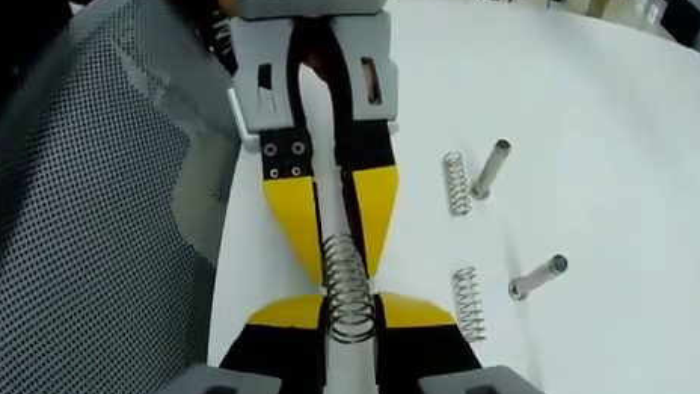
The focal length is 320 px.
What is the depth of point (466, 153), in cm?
26.6
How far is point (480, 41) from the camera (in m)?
0.376
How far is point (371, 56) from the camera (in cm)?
15.2
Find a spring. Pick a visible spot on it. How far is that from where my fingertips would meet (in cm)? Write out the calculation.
Where the fingertips would meet: at (347, 302), depth ≈ 12.5 cm
Spring: at (347, 281), depth ≈ 12.2 cm
Ahead = object depth − fingertip depth = 12.2 − 12.5 = -0.3 cm
Right of the fingertips ≈ 0.0 cm
Down from the fingertips ≈ -1.1 cm
Straight-line distance = √(ahead² + right² + down²) = √((-0.3)² + 0.0² + (-1.1)²) = 1.1 cm
